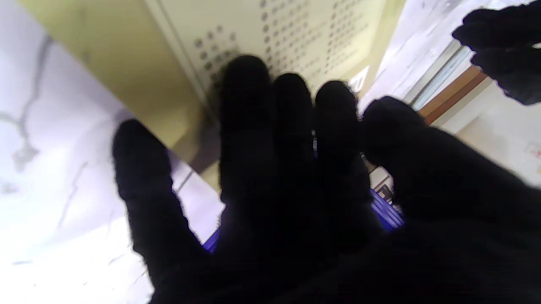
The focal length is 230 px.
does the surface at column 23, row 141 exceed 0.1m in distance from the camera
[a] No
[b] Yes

a

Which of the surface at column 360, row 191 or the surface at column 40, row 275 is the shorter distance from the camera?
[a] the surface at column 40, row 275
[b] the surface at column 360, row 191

b

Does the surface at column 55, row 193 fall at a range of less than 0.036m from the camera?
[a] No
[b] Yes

a

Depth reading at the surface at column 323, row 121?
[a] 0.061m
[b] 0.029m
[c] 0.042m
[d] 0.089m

d

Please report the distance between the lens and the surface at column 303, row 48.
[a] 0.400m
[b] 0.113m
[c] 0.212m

b

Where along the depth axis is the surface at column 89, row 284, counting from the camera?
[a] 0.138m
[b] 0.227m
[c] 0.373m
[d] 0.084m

a

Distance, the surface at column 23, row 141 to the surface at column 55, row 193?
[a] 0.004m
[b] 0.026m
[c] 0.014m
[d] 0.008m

b

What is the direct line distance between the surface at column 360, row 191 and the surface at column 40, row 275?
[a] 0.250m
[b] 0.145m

b

